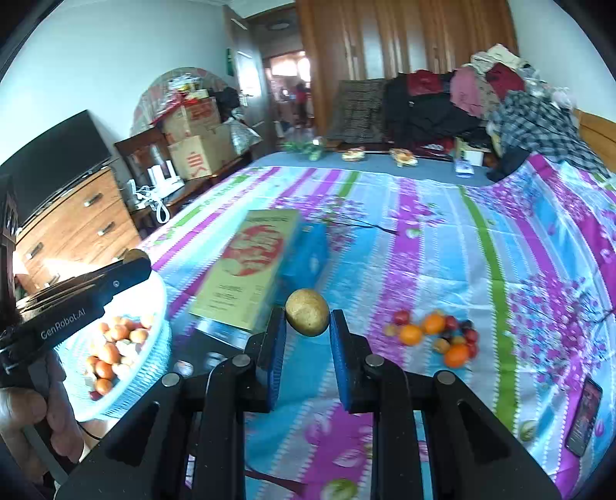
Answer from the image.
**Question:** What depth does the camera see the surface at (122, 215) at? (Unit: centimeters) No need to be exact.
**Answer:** 102 cm

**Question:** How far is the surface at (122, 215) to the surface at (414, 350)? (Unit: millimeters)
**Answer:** 1447 mm

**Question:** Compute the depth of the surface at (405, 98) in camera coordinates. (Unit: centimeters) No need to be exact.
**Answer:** 116 cm

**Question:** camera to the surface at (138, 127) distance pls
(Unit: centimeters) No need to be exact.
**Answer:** 126 cm

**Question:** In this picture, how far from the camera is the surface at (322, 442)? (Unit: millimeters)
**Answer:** 240 mm

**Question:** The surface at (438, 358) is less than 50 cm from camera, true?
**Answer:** Yep

